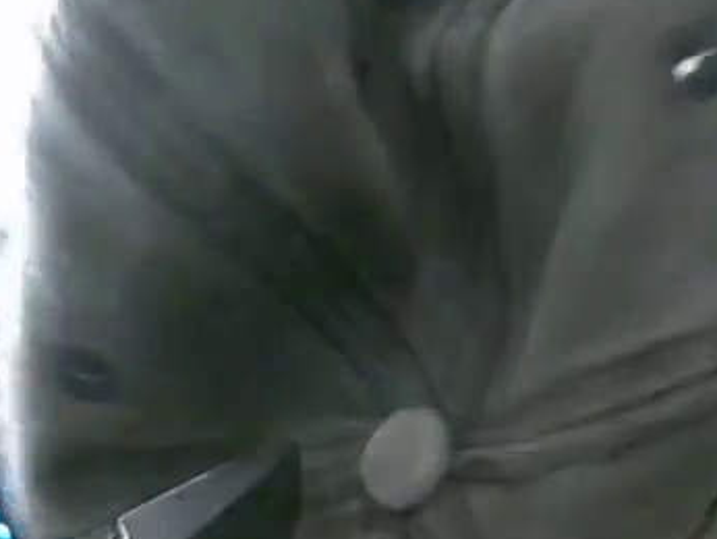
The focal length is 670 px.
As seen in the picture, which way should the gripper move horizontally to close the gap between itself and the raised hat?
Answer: left
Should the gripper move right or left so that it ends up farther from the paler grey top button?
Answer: right
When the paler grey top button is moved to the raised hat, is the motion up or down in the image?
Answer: up
